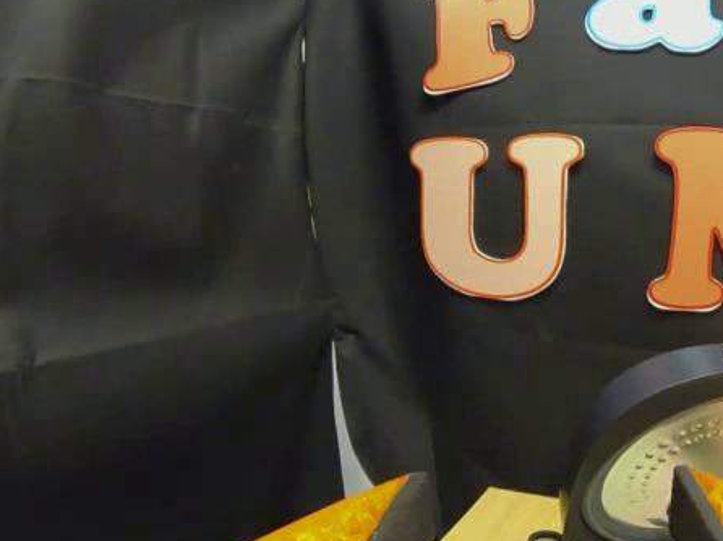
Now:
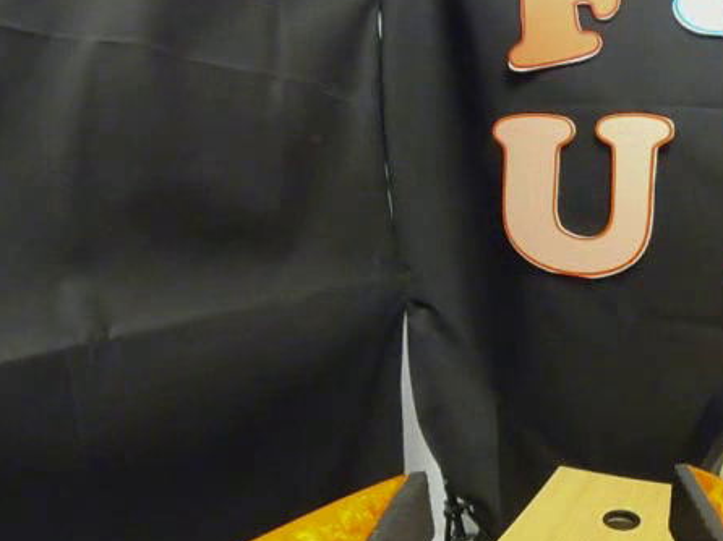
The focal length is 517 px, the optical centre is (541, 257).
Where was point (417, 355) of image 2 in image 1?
[347, 380]
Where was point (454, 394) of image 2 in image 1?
[387, 418]
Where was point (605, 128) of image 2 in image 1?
[517, 149]
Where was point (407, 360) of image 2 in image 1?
[338, 385]
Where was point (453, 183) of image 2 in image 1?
[376, 209]
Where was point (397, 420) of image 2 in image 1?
[332, 444]
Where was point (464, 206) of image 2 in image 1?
[387, 231]
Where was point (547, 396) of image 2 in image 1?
[475, 418]
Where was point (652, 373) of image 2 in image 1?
[574, 392]
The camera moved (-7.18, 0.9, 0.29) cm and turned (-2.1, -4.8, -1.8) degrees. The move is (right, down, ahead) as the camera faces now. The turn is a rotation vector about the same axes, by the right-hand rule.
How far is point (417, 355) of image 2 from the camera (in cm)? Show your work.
In image 1: (347, 380)
Lens distortion: too large to triangulate
Depth ≈ 105.4 cm
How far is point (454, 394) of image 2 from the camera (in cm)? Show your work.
In image 1: (387, 418)
Lens distortion: too large to triangulate
Depth ≈ 106.8 cm
